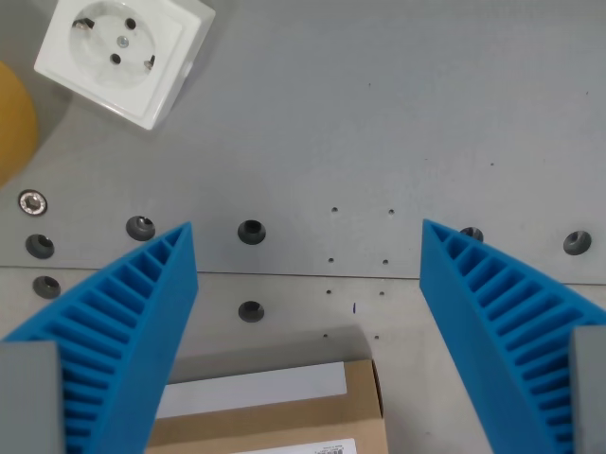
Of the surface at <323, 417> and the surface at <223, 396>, the surface at <323, 417> is higher.
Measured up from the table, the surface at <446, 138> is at 0.0 cm.
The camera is 33.1 cm above the table.
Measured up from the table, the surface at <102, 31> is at 3.3 cm.
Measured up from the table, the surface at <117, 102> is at 4.9 cm.
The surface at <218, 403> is 2.9 cm above the table.
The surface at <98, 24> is 3.3 cm above the table.
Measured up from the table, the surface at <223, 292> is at 0.0 cm.
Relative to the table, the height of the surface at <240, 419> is 4.7 cm.
